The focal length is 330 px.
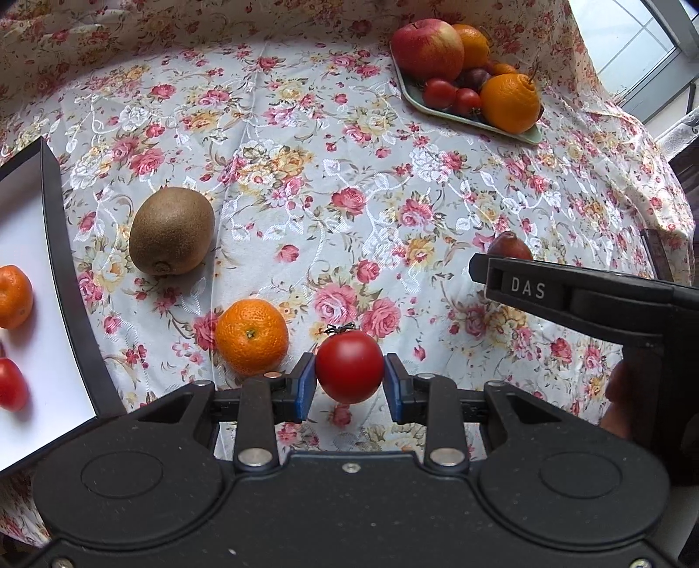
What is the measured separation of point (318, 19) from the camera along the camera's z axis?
0.280 meters

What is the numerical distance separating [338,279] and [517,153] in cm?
25.3

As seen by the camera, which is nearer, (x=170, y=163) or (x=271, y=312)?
(x=271, y=312)

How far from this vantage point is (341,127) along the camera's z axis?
25.3cm

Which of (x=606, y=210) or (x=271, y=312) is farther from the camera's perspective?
(x=606, y=210)

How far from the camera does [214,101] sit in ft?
0.761

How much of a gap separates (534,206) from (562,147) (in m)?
0.157

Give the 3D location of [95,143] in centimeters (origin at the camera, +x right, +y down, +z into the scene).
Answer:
(-22.0, -12.1, 19.3)

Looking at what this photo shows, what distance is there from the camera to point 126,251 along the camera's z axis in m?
0.179

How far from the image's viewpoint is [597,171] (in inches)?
13.17

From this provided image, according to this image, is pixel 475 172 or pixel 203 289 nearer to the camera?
pixel 203 289

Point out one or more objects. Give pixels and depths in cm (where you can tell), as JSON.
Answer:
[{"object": "red tomato", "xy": [350, 372], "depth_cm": 13.4}, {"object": "white tray", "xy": [56, 262]}, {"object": "kiwi", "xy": [171, 230], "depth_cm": 15.2}, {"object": "small orange", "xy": [250, 337], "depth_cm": 15.5}, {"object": "flowery cloth", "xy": [350, 184], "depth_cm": 23.5}]

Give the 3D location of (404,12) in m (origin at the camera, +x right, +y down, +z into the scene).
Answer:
(0.061, -0.321, 0.282)

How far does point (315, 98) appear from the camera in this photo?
25.9 centimetres

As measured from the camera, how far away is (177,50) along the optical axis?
0.247m

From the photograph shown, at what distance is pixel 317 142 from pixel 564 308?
8.46 inches

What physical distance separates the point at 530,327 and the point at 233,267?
0.750 feet

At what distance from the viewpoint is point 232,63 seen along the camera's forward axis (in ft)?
0.829
